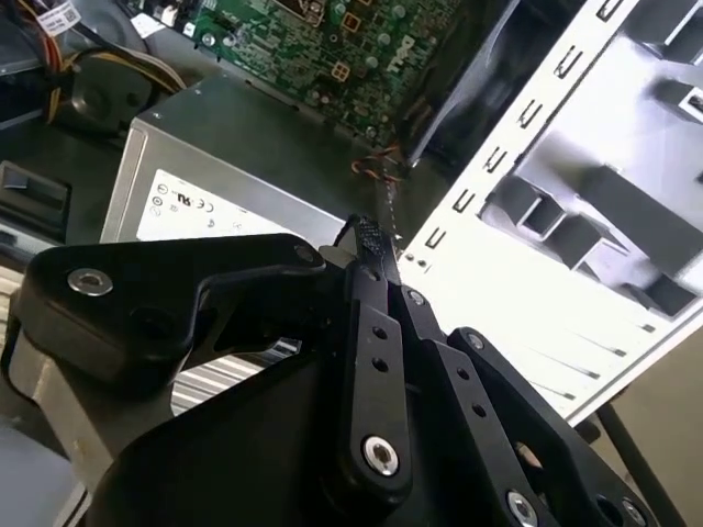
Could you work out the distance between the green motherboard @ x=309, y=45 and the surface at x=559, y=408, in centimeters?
48.9
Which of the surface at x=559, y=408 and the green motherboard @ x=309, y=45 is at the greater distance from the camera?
surface at x=559, y=408
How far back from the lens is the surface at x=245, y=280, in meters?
0.093
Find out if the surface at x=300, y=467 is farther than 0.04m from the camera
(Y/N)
Y
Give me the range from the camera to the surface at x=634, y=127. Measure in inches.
13.4
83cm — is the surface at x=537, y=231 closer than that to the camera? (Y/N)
Y
